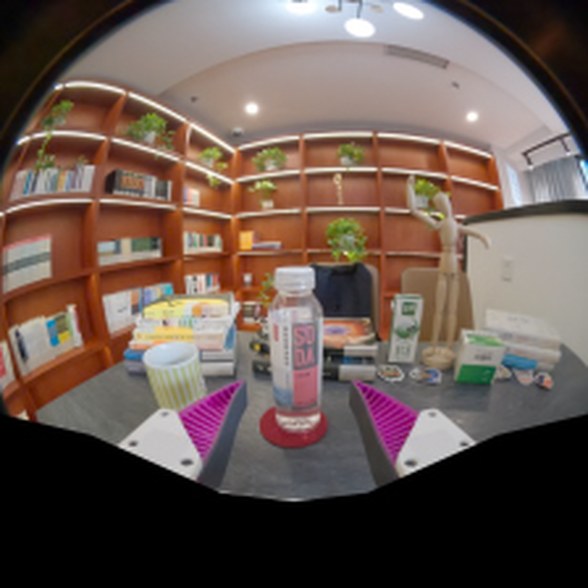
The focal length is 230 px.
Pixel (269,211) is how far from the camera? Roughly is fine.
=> 8 feet
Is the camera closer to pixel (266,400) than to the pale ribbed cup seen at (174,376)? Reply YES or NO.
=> NO
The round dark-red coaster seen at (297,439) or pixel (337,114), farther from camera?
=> Pixel (337,114)
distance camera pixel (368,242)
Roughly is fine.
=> 8 feet
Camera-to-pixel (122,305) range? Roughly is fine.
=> 4 feet
